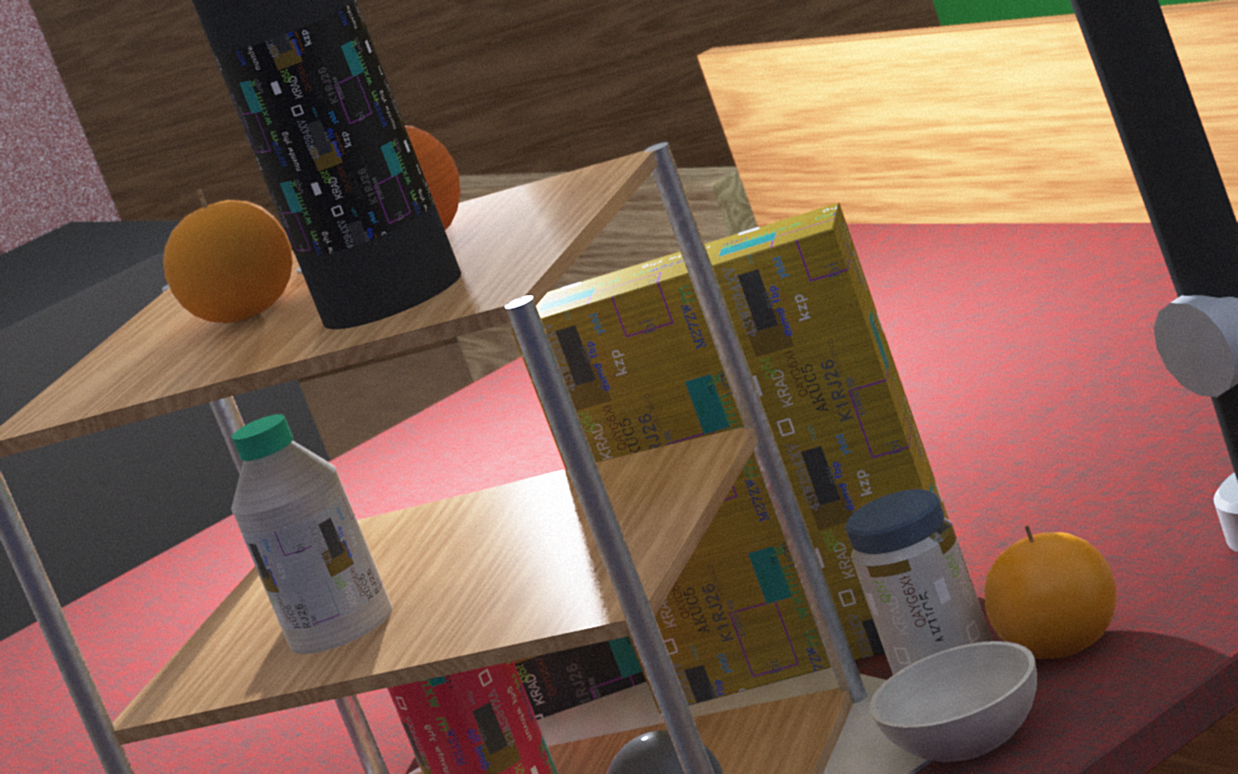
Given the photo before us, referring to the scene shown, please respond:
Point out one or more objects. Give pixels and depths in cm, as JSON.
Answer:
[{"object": "bottle", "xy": [305, 541], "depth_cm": 151.0}, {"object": "bowl", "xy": [957, 694], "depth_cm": 160.2}]

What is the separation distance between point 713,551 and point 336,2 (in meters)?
0.473

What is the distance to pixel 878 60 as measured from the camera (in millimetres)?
2565

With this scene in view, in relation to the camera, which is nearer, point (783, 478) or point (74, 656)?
point (74, 656)

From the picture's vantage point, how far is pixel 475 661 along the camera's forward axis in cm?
144.7

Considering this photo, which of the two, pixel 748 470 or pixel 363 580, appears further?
pixel 748 470

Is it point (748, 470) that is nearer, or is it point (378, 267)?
point (378, 267)

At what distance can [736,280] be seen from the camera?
1661 millimetres

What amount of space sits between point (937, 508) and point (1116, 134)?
0.818m

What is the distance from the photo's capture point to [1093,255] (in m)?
2.343

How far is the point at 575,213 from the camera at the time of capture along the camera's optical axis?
1.501 meters

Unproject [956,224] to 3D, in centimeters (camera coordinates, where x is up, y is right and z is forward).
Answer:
(14.6, 30.4, 257.7)

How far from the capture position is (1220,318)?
1.618 m

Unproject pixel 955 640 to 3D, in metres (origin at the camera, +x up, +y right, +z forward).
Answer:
(-0.145, 0.192, 1.628)

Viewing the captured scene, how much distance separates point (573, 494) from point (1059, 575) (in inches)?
10.96

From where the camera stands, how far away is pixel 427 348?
542.4 cm

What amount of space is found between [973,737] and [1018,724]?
32mm

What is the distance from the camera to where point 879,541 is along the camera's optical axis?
63.54 inches
